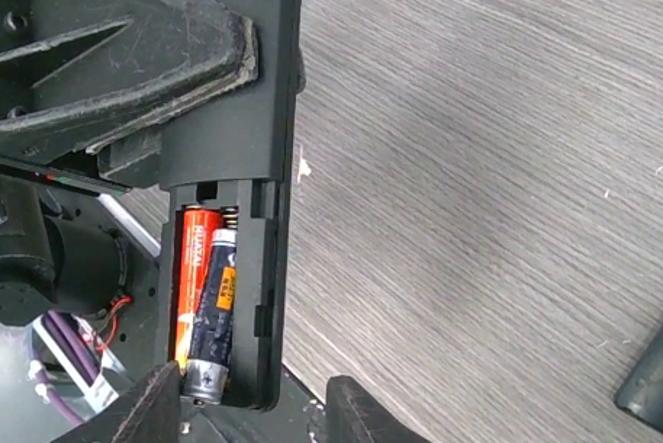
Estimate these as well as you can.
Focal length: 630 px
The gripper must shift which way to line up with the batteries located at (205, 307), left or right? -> From what I can see, left.
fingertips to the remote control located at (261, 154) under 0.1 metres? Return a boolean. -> true
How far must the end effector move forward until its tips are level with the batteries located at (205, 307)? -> About 1.7 centimetres along the axis.
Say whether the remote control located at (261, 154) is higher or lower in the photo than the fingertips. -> The remote control located at (261, 154) is higher in the photo.
